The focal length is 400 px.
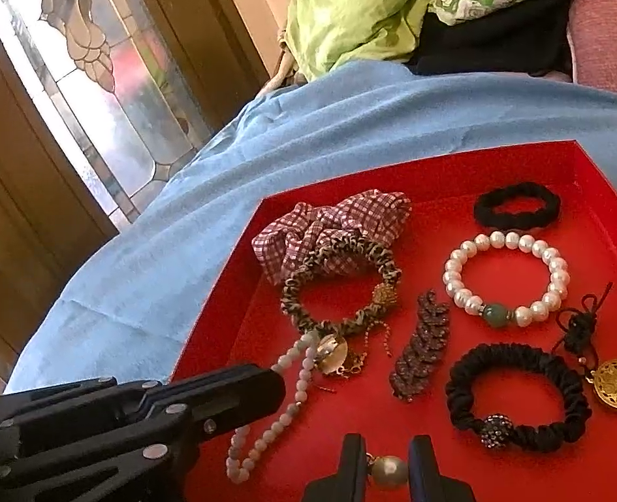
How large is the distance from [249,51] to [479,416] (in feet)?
3.83

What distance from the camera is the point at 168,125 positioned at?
99.0 centimetres

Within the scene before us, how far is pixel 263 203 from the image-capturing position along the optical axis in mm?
312

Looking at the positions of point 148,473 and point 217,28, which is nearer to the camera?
point 148,473

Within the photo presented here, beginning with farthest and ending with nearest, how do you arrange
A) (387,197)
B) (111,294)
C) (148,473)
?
(111,294)
(387,197)
(148,473)

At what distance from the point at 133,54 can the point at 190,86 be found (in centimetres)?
19.4

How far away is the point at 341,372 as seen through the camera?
18.7 centimetres

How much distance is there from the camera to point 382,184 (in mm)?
286

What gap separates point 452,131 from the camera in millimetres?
359

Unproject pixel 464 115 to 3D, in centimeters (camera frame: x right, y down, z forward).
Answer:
(16.2, -15.7, 40.2)

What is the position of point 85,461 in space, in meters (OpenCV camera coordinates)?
(-0.066, 0.053, 0.088)

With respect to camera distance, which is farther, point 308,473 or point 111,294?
point 111,294

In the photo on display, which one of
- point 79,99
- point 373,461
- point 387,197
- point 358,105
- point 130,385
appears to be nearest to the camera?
point 373,461

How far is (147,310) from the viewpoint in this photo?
334mm

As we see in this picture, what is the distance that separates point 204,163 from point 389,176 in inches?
15.29

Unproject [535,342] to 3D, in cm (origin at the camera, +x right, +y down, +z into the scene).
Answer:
(10.1, 3.8, 15.6)

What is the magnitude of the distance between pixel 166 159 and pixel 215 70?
285mm

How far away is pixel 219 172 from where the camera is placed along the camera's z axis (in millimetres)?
534

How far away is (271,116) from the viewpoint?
646mm

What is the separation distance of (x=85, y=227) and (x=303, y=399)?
2.897ft

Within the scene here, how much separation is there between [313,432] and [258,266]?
142 millimetres

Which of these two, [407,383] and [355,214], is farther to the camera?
[355,214]

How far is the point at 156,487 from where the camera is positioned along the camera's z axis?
84 mm
